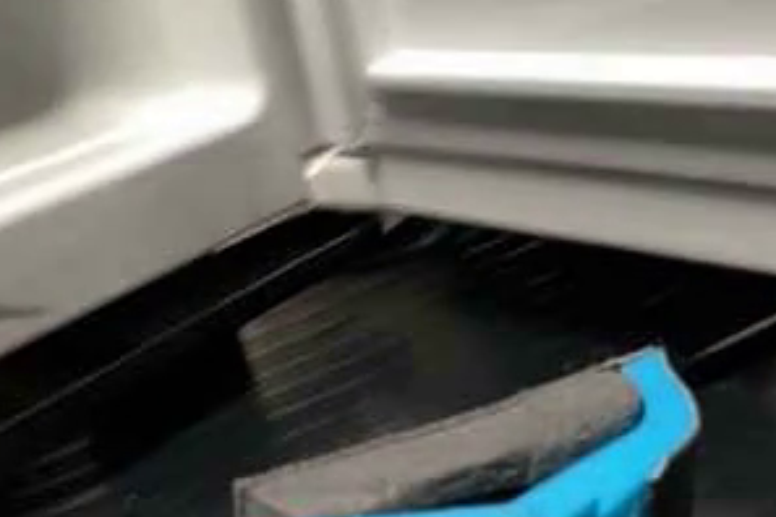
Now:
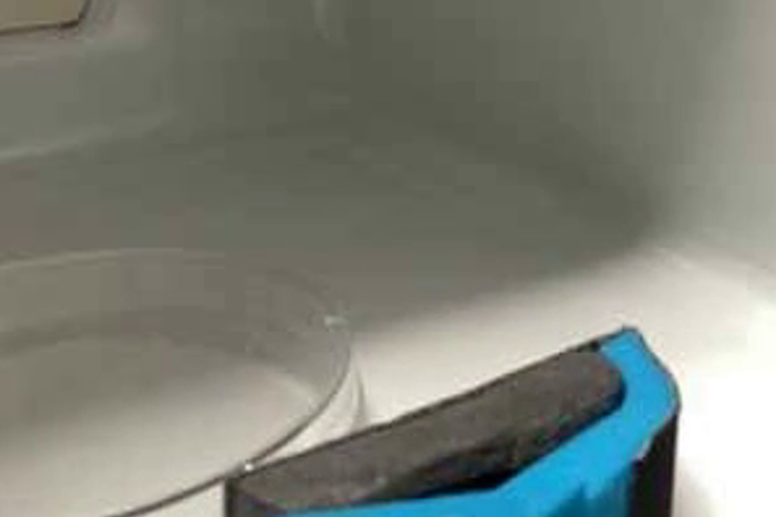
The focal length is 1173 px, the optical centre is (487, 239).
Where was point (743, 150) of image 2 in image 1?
[89, 10]
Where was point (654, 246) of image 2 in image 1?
[68, 101]
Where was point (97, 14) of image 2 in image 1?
out of view
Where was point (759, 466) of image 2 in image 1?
[92, 157]
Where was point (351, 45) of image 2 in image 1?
out of view
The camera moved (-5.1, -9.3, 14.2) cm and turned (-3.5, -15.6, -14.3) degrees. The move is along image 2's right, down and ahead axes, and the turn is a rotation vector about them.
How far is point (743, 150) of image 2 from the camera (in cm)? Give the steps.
Match in image 1: (89, 10)
Lens distortion: small
Corrected for the turn = (89, 10) rotated by (3.5, 15.6, 14.3) degrees = (490, -103)
Disparity in x = 490 − 743 = -253 px
Pixels from centre = 490 − 487 = 3 px
Depth = (focal length × move right − pixels from centre × move ahead) ÷ disparity = (1173 × (-5.1) − 3 × 14.2) ÷ (-253) = (-5982.3 − 42.6) ÷ (-253) = -6024.9 ÷ (-253) = 23.8 cm
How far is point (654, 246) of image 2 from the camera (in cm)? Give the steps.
Match in image 1: (68, 101)
Lens distortion: small
Corrected for the turn = (68, 101) rotated by (3.5, 15.6, 14.3) degrees = (451, -20)
Disparity in y = -20 − 246 = -266 px
Pixels from centre = -20 − 239 = -259 px
Depth = (focal length × move down − pixels from centre × move ahead) ÷ disparity = (1173 × (-9.3) − (-259) × 14.2) ÷ (-266) = (-10908.9 − (-3677.8)) ÷ (-266) = -7231.1 ÷ (-266) = 27.2 cm
